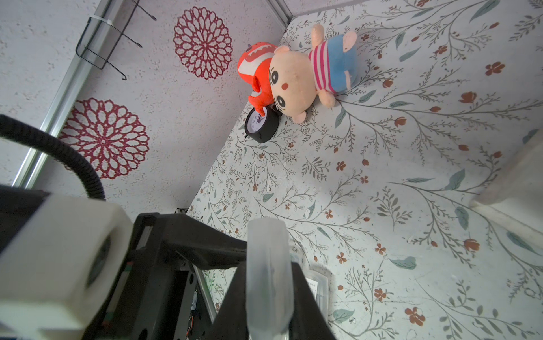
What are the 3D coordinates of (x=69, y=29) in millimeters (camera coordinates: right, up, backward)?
(-429, 274, -407)

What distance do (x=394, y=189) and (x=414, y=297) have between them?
4.73 inches

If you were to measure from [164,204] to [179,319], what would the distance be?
2.121 ft

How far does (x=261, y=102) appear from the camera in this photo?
1.482 ft

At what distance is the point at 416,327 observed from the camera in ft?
0.690

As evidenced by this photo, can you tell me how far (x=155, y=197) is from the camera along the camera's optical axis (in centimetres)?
65.0

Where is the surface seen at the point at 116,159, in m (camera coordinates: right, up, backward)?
(-0.440, 0.019, -0.545)

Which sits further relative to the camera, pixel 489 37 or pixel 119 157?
pixel 119 157

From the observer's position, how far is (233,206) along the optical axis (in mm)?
493

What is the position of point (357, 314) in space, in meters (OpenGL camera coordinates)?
(0.115, -0.181, -0.248)

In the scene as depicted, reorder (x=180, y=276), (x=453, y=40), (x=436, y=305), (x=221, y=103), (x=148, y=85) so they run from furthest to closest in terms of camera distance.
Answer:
(x=221, y=103)
(x=148, y=85)
(x=453, y=40)
(x=436, y=305)
(x=180, y=276)

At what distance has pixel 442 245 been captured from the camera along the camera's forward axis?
0.711ft

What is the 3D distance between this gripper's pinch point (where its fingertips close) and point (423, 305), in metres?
0.228

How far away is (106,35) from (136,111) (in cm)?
16.8

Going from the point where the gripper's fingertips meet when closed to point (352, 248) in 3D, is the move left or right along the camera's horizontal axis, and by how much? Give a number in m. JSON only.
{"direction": "right", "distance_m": 0.121}

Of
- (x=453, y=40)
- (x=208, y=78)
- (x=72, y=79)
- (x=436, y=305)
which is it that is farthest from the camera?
(x=208, y=78)

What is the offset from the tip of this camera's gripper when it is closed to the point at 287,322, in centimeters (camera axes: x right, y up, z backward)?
(0.6, 0.0, 2.9)

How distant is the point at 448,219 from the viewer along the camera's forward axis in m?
0.220

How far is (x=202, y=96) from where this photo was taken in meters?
0.611

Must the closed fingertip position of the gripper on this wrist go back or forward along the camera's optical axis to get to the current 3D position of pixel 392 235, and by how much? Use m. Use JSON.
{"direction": "forward", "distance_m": 0.156}

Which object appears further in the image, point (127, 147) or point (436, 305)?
point (127, 147)

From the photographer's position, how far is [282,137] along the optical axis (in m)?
0.452

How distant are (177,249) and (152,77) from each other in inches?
21.73

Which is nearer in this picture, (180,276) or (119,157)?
(180,276)

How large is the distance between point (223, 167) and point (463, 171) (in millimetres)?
518

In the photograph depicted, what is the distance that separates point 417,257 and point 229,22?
68.3 centimetres

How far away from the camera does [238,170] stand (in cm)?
52.9
